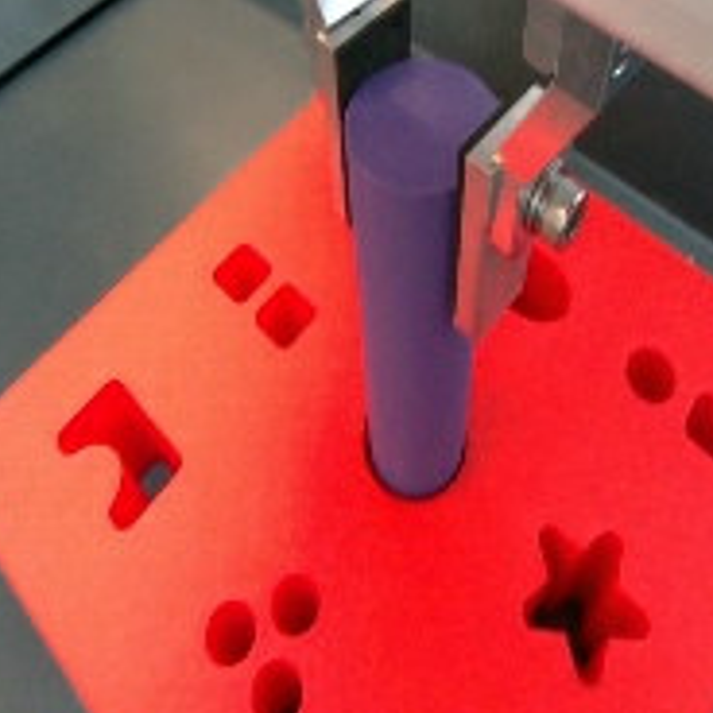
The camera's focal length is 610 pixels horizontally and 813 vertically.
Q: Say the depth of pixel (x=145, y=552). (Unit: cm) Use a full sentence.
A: Pixel (x=145, y=552) lies at roughly 19.4 cm from the camera.
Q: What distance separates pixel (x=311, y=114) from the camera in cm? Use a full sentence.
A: Measured from the camera, pixel (x=311, y=114) is 28.0 cm away.
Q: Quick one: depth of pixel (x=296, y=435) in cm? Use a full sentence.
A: The camera is separated from pixel (x=296, y=435) by 20.9 cm.
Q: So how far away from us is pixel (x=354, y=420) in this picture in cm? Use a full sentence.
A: Pixel (x=354, y=420) appears at a camera distance of 21.0 cm.
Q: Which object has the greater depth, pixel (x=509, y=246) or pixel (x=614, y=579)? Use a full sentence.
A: Of the pair pixel (x=509, y=246) and pixel (x=614, y=579), the one farther out is pixel (x=614, y=579).
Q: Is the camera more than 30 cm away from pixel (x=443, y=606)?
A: No
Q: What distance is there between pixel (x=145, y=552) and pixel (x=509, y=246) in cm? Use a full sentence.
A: In the real scene, pixel (x=145, y=552) and pixel (x=509, y=246) are separated by 14.0 cm, point to point.
